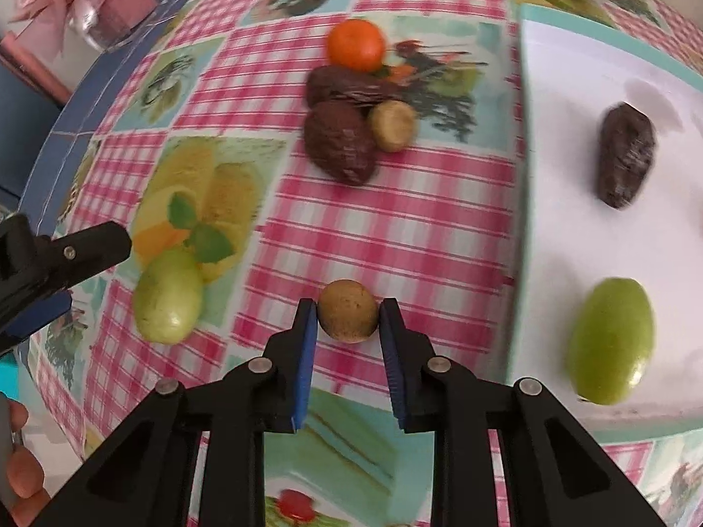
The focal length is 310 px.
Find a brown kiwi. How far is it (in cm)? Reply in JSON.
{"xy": [347, 311], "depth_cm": 11.5}
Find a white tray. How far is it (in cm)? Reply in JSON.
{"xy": [570, 51], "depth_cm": 14.2}
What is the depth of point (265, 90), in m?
0.202
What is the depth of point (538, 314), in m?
0.112
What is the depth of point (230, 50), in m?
0.236
